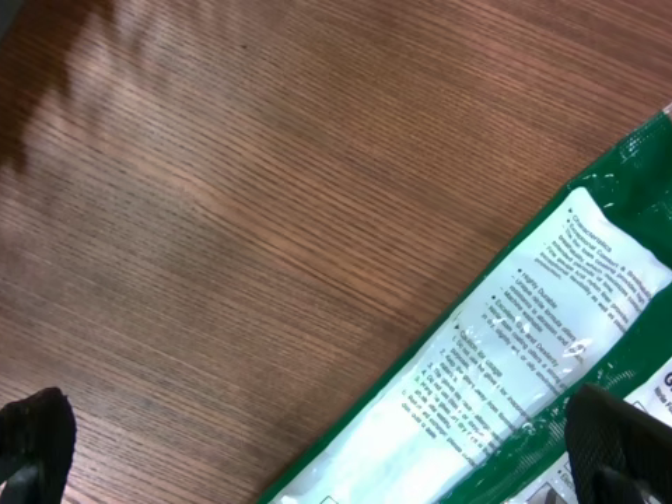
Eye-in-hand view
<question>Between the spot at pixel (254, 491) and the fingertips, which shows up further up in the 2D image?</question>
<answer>the fingertips</answer>
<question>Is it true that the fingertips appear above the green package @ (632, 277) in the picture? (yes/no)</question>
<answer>no</answer>
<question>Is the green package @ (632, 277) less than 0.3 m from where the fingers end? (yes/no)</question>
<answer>yes</answer>
